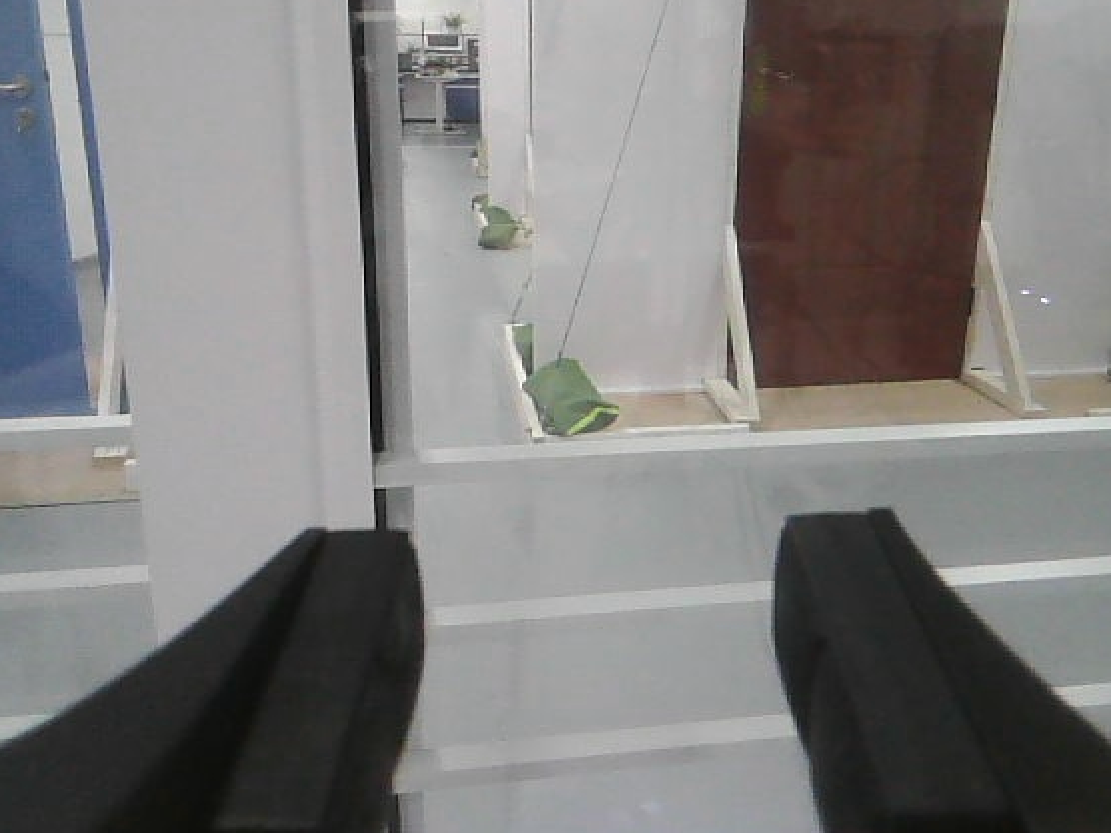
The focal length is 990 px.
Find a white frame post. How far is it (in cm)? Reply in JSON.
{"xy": [252, 254], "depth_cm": 33.7}
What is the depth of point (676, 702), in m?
0.419
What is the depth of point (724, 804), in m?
0.438
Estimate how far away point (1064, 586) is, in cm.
43.1
